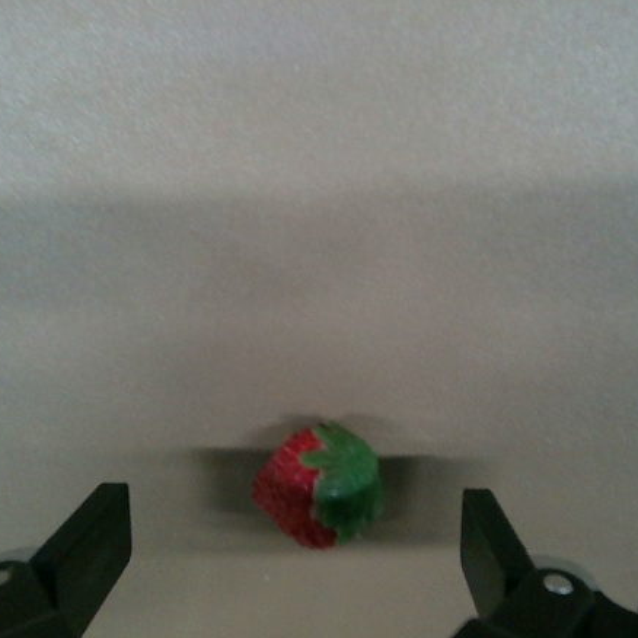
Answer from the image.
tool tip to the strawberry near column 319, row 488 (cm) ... 2.6
